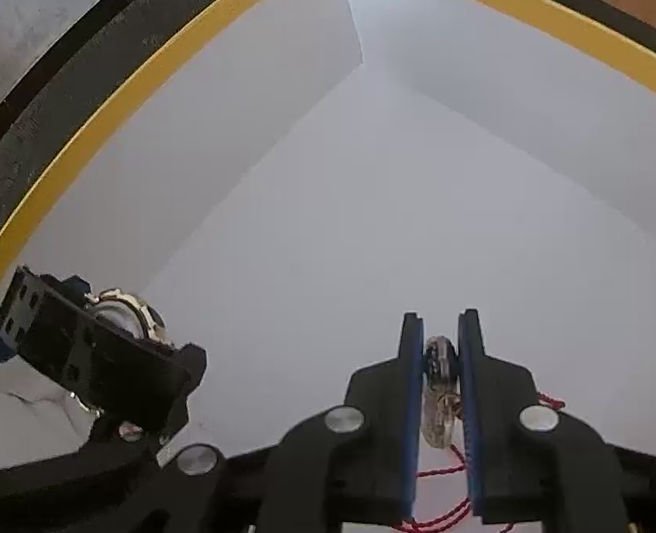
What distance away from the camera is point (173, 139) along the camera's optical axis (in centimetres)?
22.3

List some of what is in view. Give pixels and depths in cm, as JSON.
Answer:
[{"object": "white box", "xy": [360, 184], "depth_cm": 25.7}]

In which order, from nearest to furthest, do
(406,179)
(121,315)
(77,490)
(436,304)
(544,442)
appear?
(544,442) → (77,490) → (121,315) → (436,304) → (406,179)

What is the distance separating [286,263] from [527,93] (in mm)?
149

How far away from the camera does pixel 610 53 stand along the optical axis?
14.2 cm

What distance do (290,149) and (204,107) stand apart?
6.7 cm

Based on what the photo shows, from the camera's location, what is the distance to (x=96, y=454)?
0.374 ft

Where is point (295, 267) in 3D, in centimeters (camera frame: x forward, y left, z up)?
(25.1, 1.7, -0.1)

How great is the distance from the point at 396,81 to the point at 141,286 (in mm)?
197

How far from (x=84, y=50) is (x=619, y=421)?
50.6cm

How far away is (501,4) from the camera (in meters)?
0.17

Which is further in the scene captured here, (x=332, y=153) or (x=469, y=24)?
(x=332, y=153)

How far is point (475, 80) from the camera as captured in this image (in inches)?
8.62

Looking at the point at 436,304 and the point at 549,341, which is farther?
the point at 436,304

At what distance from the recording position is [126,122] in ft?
0.64

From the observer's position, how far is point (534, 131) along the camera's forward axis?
0.709ft

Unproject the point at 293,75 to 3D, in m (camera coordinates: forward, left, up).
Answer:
(0.253, 0.023, 0.105)

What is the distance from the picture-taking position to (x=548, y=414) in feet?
0.25
